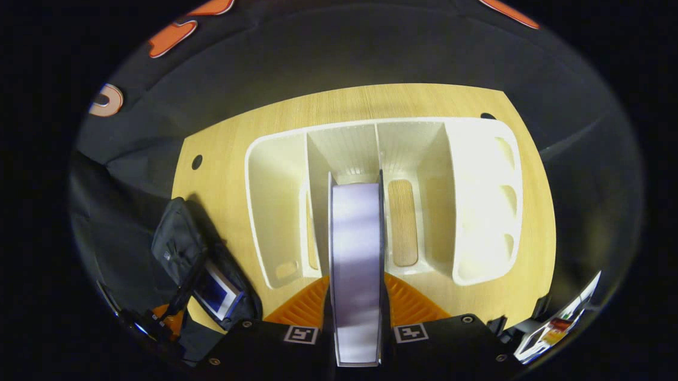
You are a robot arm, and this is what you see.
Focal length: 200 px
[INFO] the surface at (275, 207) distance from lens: 30.3 centimetres
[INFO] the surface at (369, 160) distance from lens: 30.0 centimetres
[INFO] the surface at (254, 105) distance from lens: 43.8 centimetres
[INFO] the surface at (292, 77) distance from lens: 32.7 centimetres
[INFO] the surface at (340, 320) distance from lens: 10.7 centimetres
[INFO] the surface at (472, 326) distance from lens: 4.9 centimetres
